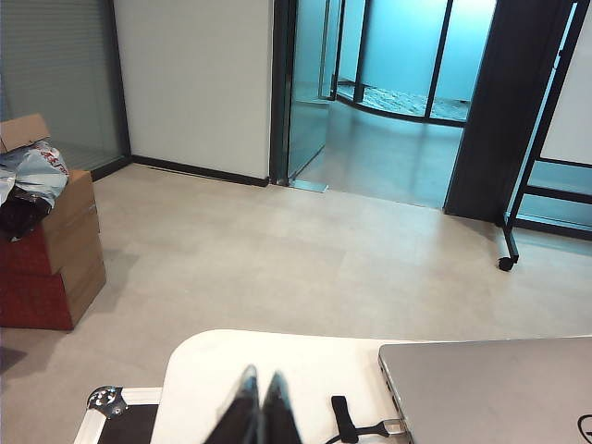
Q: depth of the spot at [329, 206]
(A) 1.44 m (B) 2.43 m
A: B
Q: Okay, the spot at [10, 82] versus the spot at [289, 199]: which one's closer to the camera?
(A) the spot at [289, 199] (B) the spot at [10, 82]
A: B
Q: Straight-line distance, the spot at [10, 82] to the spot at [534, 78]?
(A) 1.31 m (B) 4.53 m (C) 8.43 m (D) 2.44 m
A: D
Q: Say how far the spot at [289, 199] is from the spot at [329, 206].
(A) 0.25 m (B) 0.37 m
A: A
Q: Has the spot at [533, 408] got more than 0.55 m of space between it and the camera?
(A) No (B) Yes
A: A
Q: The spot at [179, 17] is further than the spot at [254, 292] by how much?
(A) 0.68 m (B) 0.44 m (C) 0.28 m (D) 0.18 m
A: A
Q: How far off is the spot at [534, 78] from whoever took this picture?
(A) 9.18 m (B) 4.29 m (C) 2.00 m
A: C
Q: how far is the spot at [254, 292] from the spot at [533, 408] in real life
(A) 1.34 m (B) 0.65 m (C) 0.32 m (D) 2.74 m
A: A
